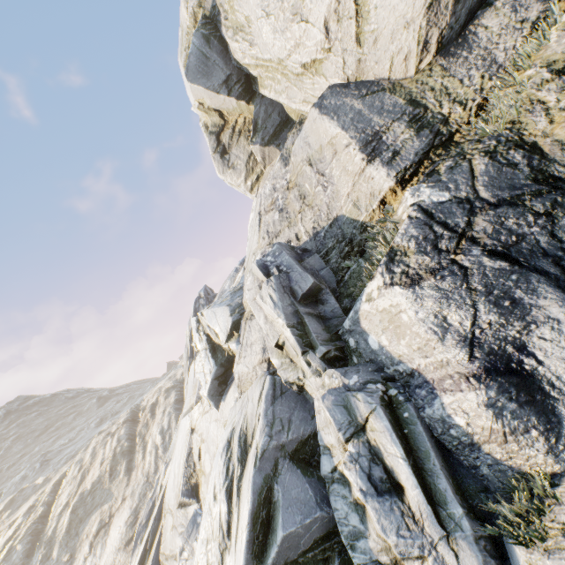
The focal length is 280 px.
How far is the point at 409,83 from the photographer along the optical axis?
7.28m

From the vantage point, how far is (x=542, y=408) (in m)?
3.41

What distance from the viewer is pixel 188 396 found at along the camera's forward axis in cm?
1795

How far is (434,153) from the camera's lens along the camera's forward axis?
6016mm

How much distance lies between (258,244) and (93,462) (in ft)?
110

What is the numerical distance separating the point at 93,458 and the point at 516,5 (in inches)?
1708

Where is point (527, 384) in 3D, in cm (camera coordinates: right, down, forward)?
(311, 130, 359)

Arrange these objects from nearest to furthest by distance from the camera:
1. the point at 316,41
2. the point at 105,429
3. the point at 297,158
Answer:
the point at 316,41 < the point at 297,158 < the point at 105,429

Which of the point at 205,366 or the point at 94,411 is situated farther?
the point at 94,411

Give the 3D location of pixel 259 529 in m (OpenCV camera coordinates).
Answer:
(-0.42, 4.57, 5.23)

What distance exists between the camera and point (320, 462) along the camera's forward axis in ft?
18.1

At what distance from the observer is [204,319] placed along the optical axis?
14.5 meters

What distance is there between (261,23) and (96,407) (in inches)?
3548

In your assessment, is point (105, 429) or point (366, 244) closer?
point (366, 244)

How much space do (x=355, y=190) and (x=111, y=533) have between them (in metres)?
27.3

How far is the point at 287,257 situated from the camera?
7719 millimetres

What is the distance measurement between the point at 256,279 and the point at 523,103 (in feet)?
22.3

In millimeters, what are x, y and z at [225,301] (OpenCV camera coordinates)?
(-2724, 908, 13516)

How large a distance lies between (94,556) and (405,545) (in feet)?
83.6

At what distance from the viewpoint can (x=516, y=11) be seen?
5633 millimetres

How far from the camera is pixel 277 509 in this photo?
5230 mm

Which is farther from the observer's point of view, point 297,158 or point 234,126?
point 234,126

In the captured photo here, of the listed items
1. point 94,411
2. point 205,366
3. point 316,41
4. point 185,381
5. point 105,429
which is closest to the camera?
point 316,41
